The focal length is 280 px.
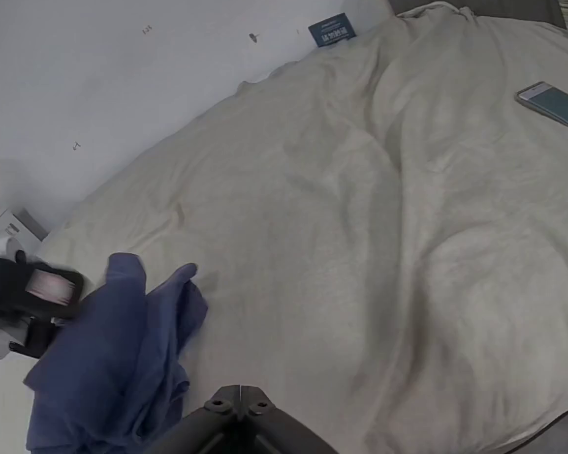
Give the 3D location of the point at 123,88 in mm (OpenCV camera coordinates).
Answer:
(-675, -646, 1014)

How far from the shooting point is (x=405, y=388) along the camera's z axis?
5.16 inches

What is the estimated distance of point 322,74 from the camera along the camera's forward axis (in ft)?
1.914

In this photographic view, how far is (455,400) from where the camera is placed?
4.54 inches

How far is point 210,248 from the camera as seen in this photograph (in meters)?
0.303

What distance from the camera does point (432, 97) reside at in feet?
1.044

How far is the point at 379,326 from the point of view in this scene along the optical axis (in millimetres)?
164

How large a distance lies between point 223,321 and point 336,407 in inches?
4.75

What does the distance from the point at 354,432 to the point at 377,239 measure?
13.4 centimetres

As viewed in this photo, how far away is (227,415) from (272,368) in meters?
0.108

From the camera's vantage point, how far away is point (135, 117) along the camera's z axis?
3.605ft

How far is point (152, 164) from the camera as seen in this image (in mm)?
764

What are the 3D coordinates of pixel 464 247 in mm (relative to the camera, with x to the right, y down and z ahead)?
(125, 10, 170)

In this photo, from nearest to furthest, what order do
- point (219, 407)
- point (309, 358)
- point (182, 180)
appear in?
point (219, 407) → point (309, 358) → point (182, 180)

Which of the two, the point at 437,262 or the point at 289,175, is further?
the point at 289,175

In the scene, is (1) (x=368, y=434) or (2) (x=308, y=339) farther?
(2) (x=308, y=339)

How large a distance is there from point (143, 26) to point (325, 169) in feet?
3.788

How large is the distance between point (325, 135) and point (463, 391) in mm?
299

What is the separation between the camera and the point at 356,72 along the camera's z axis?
49.5 cm

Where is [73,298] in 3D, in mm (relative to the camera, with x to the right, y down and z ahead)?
(-128, 41, 134)

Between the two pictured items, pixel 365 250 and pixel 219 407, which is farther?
pixel 365 250

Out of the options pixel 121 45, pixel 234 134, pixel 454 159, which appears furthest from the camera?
pixel 121 45

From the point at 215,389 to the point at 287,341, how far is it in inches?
2.61
